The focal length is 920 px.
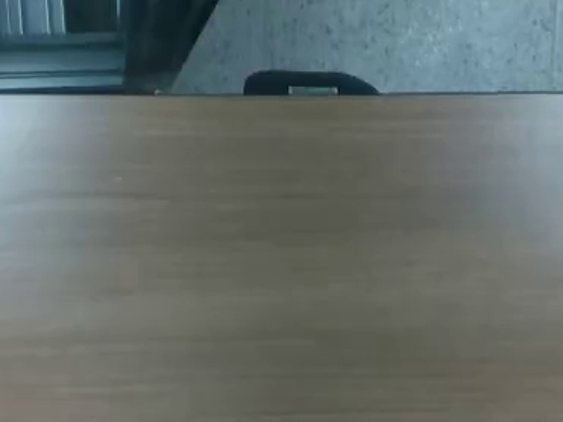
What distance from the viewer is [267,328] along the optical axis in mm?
528

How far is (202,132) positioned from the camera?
0.52m

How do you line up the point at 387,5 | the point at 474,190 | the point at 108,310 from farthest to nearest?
the point at 387,5
the point at 474,190
the point at 108,310

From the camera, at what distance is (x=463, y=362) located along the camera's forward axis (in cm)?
55.0

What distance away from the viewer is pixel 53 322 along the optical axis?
1.662 feet

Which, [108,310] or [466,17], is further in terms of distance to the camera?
[466,17]

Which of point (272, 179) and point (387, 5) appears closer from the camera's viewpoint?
point (272, 179)

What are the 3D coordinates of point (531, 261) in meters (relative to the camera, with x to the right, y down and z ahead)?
(0.147, 0.030, 0.556)

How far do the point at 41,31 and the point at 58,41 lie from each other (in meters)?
0.02

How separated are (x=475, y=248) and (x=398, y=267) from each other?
0.05 metres

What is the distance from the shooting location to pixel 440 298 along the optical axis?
547mm

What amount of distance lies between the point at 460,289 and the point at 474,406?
70 millimetres

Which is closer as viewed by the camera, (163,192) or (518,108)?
(163,192)

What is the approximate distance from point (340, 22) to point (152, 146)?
775 millimetres

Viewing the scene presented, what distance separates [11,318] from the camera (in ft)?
1.65

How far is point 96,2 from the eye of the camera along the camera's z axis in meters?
1.05

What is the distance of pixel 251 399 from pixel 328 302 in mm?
72

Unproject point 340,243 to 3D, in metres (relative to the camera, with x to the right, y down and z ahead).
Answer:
(0.034, 0.019, 0.535)

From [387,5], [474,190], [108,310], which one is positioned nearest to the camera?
[108,310]

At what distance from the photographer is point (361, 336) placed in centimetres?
53.8

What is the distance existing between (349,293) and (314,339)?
0.03 m

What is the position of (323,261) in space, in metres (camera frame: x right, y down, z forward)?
(0.024, 0.029, 0.534)

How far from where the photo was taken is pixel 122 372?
514 millimetres
